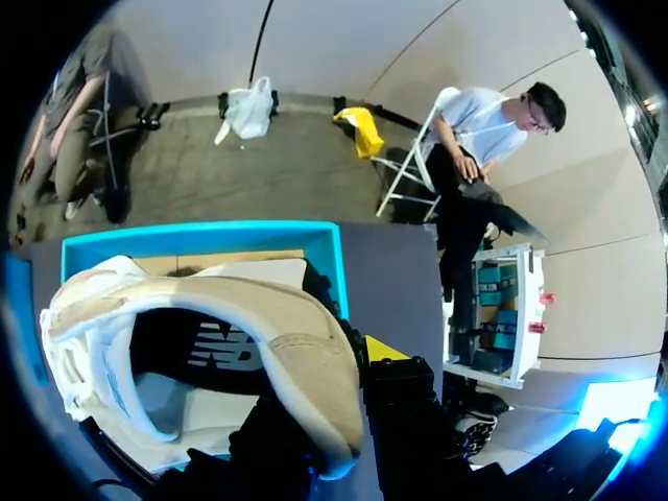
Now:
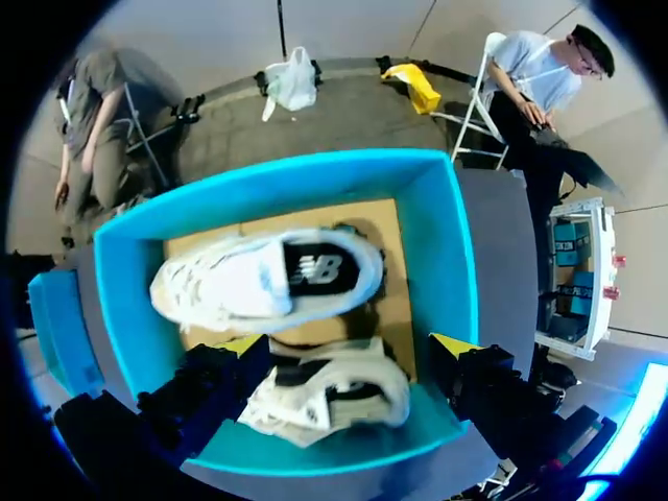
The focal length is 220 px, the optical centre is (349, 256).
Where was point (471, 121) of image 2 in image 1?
[407, 169]
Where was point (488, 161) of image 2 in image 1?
[420, 207]
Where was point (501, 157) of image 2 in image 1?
[433, 204]
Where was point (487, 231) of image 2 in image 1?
[389, 280]
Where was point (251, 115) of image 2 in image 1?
[205, 135]
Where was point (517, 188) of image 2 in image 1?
[427, 241]
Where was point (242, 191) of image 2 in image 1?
[179, 238]
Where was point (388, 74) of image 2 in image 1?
[340, 116]
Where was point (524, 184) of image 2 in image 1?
[435, 237]
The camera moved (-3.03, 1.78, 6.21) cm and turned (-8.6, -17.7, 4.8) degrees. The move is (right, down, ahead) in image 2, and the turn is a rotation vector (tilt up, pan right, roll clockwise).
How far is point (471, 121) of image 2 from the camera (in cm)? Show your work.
Match in image 1: (407, 169)
Lens distortion: too large to triangulate
Estimated depth ~ 112.6 cm
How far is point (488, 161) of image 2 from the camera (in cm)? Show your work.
Match in image 1: (420, 207)
Lens distortion: too large to triangulate
Estimated depth ~ 119.6 cm
